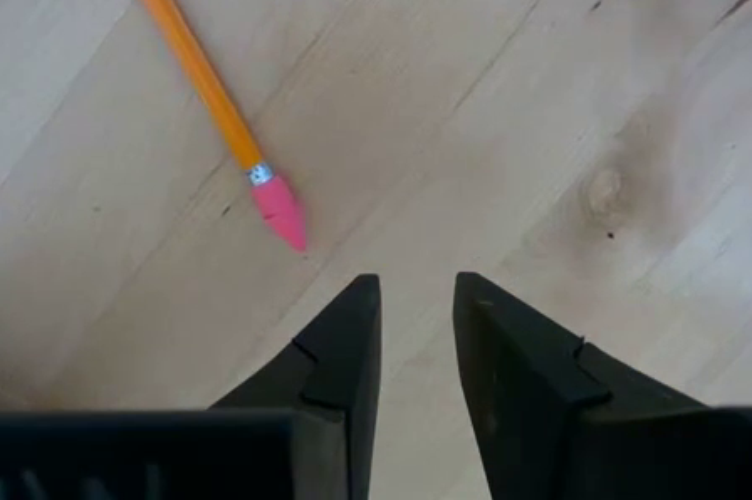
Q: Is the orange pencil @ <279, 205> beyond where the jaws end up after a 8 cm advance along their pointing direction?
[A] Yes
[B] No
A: B
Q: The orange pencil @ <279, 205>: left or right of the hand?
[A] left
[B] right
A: A
